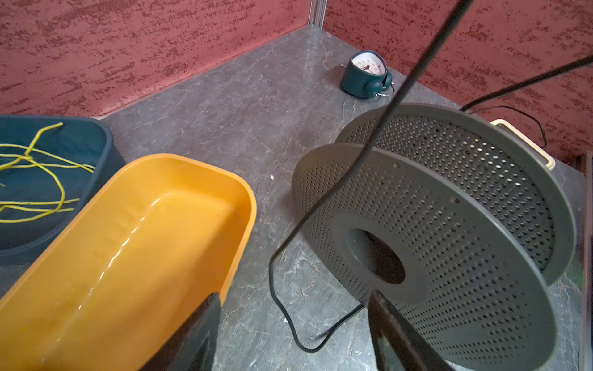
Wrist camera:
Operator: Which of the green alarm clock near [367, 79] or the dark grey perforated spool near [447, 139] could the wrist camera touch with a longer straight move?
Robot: The green alarm clock.
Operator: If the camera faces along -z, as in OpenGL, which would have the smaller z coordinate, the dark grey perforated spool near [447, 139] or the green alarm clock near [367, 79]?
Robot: The green alarm clock.
